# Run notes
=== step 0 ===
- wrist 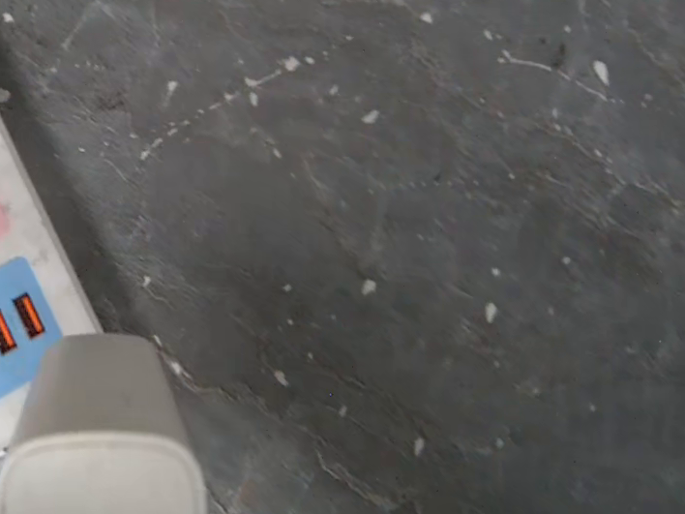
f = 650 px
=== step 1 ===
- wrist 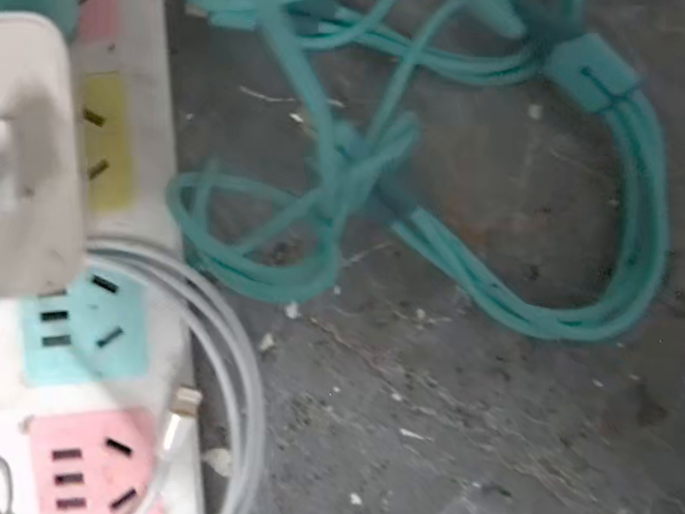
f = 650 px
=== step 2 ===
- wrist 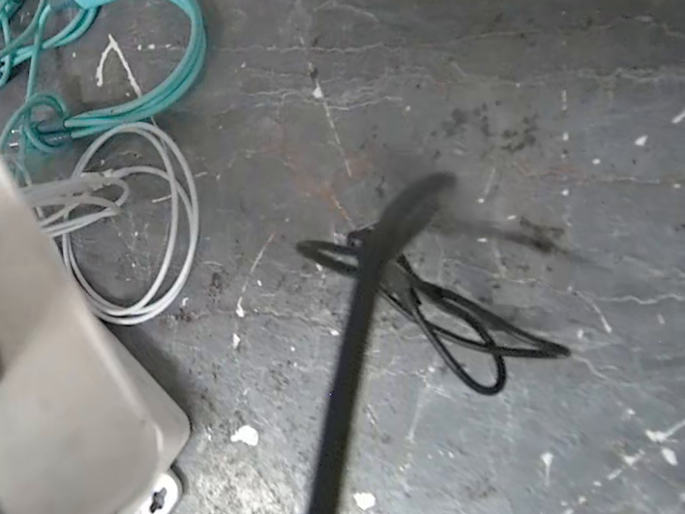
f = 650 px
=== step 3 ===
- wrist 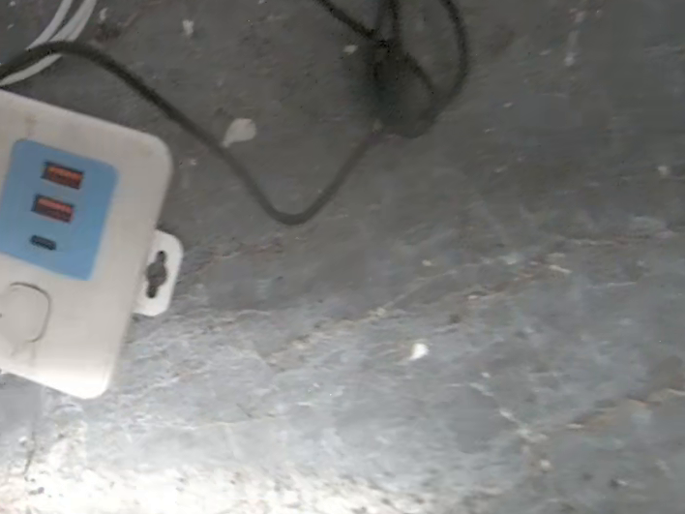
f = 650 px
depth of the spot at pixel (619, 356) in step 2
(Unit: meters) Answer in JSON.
{"value_m": 0.254}
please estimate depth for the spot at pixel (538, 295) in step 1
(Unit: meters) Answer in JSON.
{"value_m": 0.239}
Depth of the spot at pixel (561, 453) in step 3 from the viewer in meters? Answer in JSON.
{"value_m": 0.252}
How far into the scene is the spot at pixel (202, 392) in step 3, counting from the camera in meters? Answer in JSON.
{"value_m": 0.223}
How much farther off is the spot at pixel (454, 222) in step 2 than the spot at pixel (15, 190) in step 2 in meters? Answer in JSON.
{"value_m": 0.192}
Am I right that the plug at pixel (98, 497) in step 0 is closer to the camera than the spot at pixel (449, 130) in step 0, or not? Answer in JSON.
{"value": true}
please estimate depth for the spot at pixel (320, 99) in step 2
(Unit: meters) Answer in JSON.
{"value_m": 0.282}
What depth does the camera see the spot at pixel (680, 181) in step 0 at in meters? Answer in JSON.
{"value_m": 0.330}
